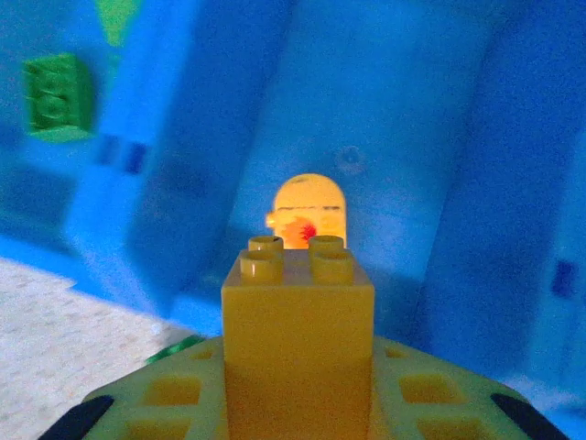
| the green brick near (58, 82) major axis length | 2.0 inches |
| the green brick near (58, 82) distance from viewpoint | 8.7 inches |
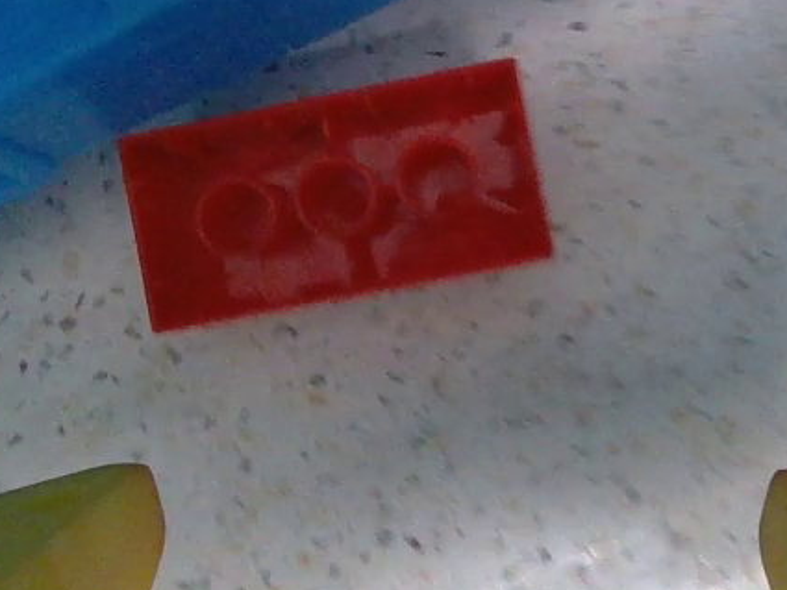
| the red lego near (384, 187) major axis length | 2.5 inches |
| the red lego near (384, 187) distance from viewpoint | 4.4 inches |
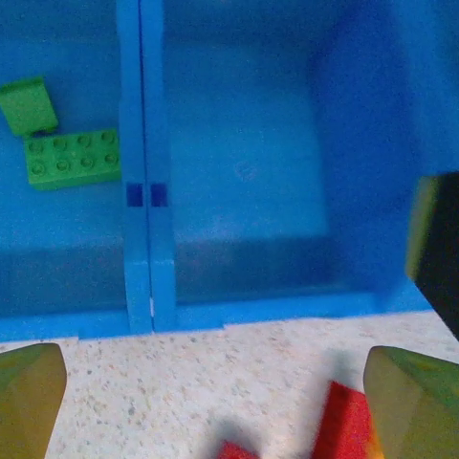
| the sorted green brick near (24, 100) distance from viewpoint | 9.8 inches |
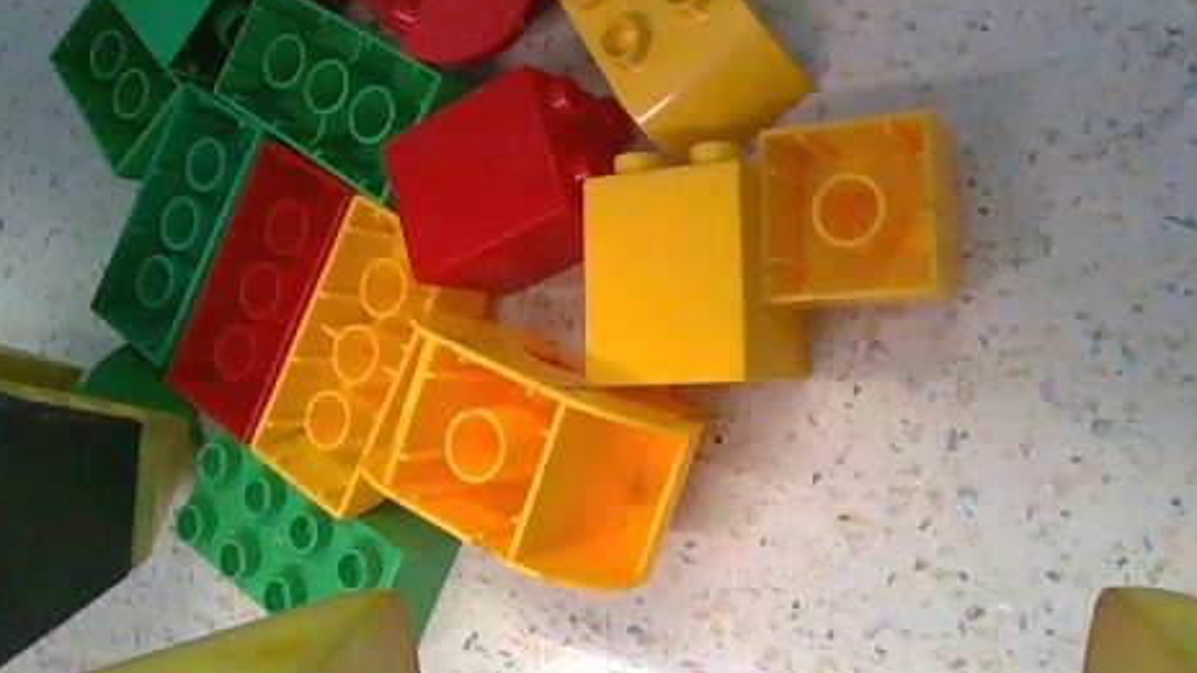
| the studs-up green brick near (274, 542) distance from viewpoint | 8.8 inches |
